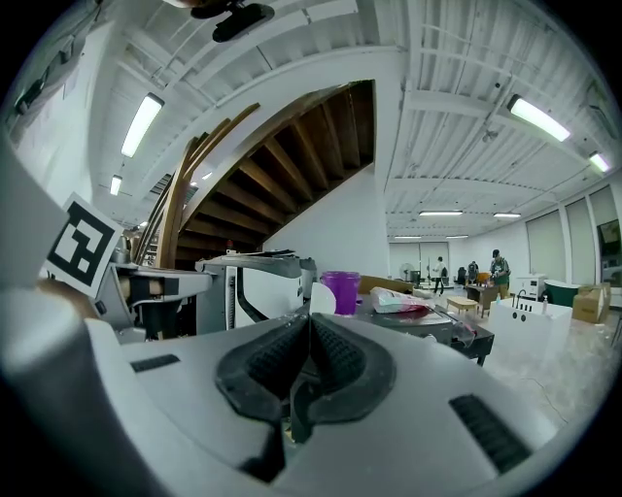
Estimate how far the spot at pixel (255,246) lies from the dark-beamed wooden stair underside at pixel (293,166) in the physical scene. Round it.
1.4 m
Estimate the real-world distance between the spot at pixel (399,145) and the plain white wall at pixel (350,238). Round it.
1.3 m
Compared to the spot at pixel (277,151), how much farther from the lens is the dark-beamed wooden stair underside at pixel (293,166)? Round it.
0.3 m
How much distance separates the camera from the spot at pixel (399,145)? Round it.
1.3 m
